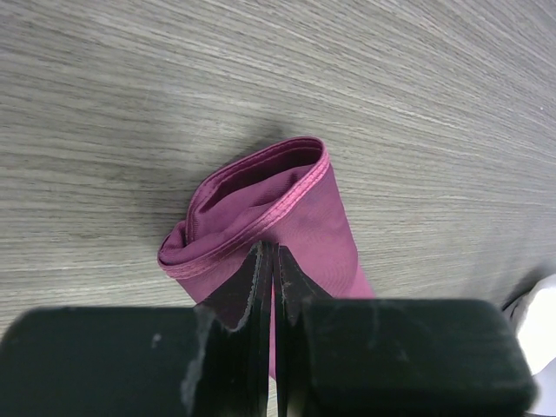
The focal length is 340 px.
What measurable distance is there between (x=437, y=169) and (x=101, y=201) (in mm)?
220

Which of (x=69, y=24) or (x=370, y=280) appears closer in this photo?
(x=69, y=24)

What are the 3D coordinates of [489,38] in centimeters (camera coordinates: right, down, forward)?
(14.1, -11.5, 22.6)

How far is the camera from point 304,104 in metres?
0.168

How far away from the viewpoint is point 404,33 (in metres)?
0.185

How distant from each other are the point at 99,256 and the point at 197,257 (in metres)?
0.043

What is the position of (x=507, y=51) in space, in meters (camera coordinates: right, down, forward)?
(0.165, -0.114, 0.243)

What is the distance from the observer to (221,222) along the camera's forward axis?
14.7 centimetres

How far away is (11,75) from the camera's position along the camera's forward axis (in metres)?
0.107

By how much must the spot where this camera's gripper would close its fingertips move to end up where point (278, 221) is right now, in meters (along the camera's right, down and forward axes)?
(0.003, -0.014, -0.007)

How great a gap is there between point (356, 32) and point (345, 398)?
17.8 cm

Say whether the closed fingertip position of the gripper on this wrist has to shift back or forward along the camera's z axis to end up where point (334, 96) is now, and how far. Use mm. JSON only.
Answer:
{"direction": "forward", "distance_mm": 26}

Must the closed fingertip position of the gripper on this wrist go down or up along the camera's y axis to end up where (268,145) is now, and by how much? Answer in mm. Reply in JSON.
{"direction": "up", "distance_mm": 50}

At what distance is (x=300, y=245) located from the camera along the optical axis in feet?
0.517

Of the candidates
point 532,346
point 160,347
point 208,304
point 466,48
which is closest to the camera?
point 160,347

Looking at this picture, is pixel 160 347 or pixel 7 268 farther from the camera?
pixel 7 268

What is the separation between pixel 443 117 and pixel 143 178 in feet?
0.645

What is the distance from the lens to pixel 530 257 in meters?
0.424

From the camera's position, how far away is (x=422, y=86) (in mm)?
208

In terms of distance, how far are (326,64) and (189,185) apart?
88mm

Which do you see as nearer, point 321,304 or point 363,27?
point 321,304

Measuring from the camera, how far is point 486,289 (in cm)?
38.3

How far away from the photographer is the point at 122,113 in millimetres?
127

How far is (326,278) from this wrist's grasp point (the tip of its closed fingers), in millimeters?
46

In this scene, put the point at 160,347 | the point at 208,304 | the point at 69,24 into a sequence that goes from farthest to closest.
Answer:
the point at 69,24
the point at 208,304
the point at 160,347

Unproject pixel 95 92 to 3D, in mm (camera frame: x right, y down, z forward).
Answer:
(-65, -42, 120)

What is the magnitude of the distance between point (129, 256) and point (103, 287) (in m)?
0.017
